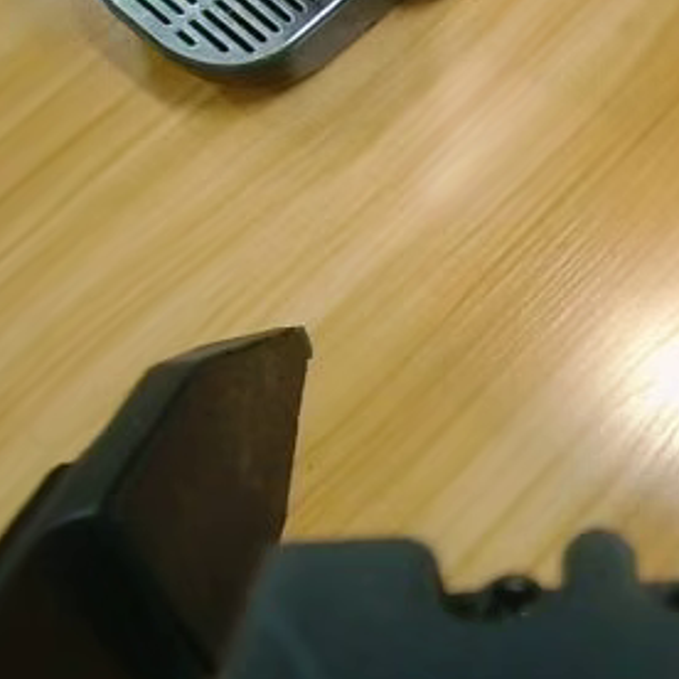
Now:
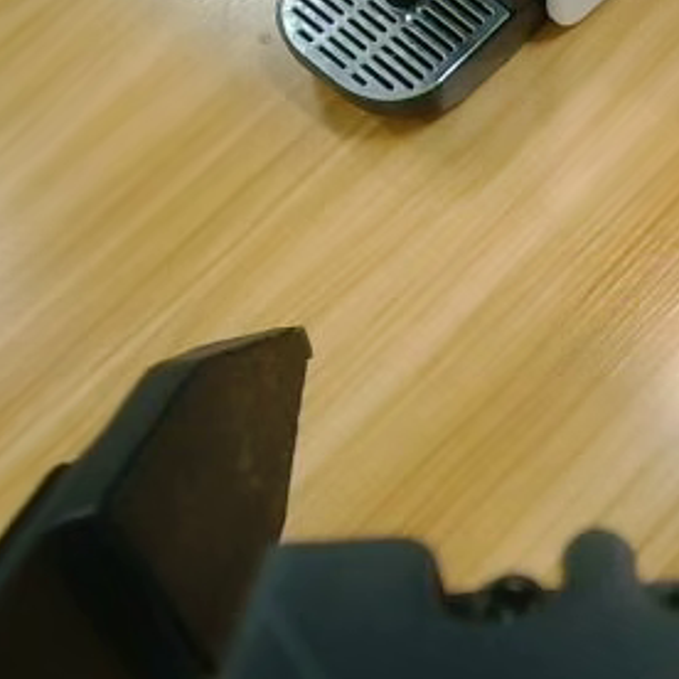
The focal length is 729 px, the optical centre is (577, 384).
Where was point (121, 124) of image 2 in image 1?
out of view
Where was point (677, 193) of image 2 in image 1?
[565, 187]
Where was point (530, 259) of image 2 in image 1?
[396, 257]
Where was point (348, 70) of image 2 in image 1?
[173, 27]
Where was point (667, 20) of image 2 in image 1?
out of view
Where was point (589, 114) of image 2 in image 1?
[467, 93]
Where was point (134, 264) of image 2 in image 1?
out of view
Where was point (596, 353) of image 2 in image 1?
[471, 366]
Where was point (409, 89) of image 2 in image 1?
[248, 53]
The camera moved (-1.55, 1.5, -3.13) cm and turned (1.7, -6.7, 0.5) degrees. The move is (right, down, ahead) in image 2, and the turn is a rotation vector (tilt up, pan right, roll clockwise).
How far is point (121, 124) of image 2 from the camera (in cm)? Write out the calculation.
Match in image 1: out of view, so can't triangulate
Estimated depth ≈ 32.1 cm
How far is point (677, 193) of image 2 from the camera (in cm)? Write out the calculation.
Match in image 1: (565, 187)
Lens distortion: small
Corrected for the turn = (565, 187) rotated by (-1.7, 6.7, -0.5) degrees = (649, 209)
Shift in x = 649 − 677 = -28 px
Pixels from centre = 649 − 577 = 72 px
Depth = (focal length × move right − pixels from centre × move ahead) ÷ shift = (729 × (-1.55) − 72 × (-3.13)) ÷ (-28) = (-1129.95 − (-225.36)) ÷ (-28) = -904.59 ÷ (-28) = 32.3 cm
